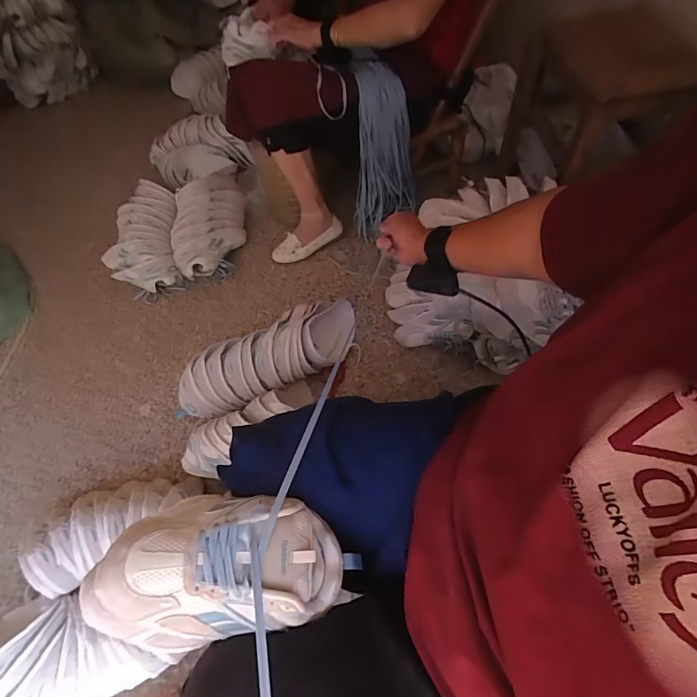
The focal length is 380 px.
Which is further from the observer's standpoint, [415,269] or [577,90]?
[577,90]

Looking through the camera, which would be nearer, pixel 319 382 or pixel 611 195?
pixel 611 195

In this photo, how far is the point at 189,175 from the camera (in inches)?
55.51

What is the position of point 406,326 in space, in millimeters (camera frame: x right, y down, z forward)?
(142, -53, 919)

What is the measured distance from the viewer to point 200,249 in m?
1.125

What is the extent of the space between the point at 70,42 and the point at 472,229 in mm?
2556

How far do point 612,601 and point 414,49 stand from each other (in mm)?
968

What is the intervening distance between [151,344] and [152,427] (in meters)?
0.263

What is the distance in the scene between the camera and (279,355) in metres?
0.876

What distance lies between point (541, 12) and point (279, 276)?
891mm

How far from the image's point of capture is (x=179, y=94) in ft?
6.046

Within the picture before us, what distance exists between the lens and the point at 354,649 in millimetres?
343

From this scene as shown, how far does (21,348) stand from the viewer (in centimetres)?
114.7

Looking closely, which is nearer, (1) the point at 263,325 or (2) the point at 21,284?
(1) the point at 263,325

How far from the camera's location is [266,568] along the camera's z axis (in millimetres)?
360

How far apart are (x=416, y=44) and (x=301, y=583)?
3.204 feet

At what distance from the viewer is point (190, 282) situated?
1.174m

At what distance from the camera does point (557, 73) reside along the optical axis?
3.121ft

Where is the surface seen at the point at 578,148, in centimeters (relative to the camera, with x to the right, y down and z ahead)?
(49.7, -43.3, 81.1)

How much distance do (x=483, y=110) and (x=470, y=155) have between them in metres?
0.143

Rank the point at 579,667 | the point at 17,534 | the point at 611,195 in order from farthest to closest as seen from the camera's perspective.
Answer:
the point at 17,534 → the point at 611,195 → the point at 579,667

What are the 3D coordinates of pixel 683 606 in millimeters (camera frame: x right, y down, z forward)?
(148, 114, 166)

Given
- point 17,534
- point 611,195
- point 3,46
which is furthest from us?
point 3,46
